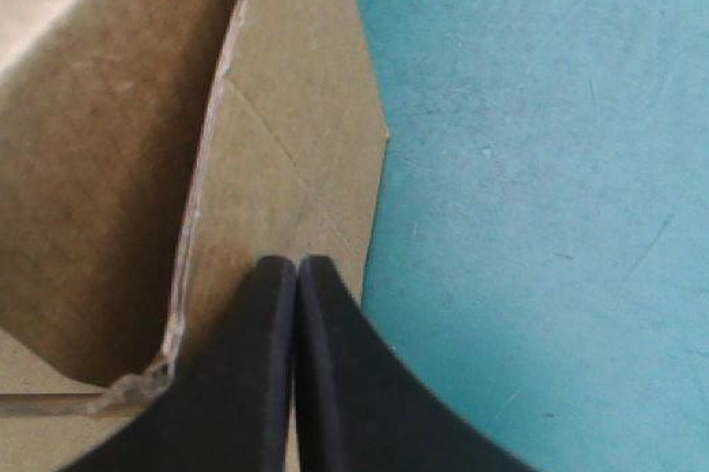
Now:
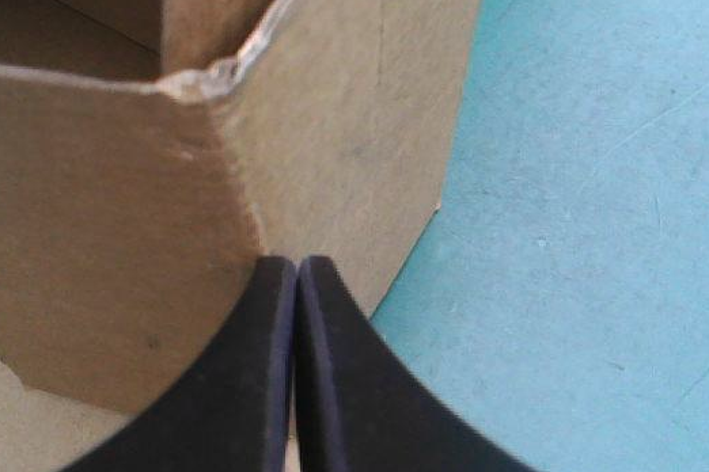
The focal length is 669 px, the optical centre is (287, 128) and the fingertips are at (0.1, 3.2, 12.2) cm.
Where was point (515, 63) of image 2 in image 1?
out of view
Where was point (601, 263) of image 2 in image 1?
[544, 161]
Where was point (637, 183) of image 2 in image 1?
[572, 72]
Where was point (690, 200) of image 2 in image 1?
[624, 79]
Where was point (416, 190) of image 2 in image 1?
[362, 159]
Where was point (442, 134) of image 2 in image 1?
[367, 103]
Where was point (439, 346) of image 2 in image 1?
[406, 268]
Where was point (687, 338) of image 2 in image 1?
[629, 218]
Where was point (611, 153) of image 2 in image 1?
[545, 45]
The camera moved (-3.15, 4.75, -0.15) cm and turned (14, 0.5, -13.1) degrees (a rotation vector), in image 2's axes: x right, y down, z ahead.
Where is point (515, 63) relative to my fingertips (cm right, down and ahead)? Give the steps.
Match in image 1: out of view, so can't triangulate
Estimated depth: about 30.3 cm
Right of the camera = (x - centre x) * depth / focal length = (515 - 287) * 30.3 / 669 = 10.3 cm
Down from the camera = (y - centre y) * depth / focal length = (63 - 128) * 30.3 / 669 = -2.9 cm
Offset = (right, down, depth) - fingertips = (10.3, -2.9, 30.3) - (0.1, 3.2, 12.2) = (10.2, -6.1, 18.1) cm
Would the fingertips close on that exact spot? no
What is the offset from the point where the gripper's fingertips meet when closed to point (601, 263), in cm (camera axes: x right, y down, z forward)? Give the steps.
Match in image 1: (544, 161)
Lens distortion: small
With the camera's turn undone = (544, 161) rotated by (-14, -0.5, 13.1) degrees = (517, 390)
Shift in y = 390 - 263 = 127 px
Pixels from centre = 390 - 128 = 262 px
Depth = (focal length * move down - pixels from centre * move ahead) / shift = (669 * 4.75 - 262 * (-0.15)) / 127 = (3177.75 - (-39.3)) / 127 = 3217.05 / 127 = 25.3 cm
Right of the camera = (x - centre x) * depth / focal length = (601 - 287) * 25.3 / 669 = 11.9 cm
Down from the camera = (y - centre y) * depth / focal length = (263 - 128) * 25.3 / 669 = 5.1 cm
Offset = (right, down, depth) - fingertips = (11.9, 5.1, 25.3) - (0.1, 3.2, 12.2) = (11.8, 1.9, 13.1) cm
Would the fingertips close on that exact spot? no
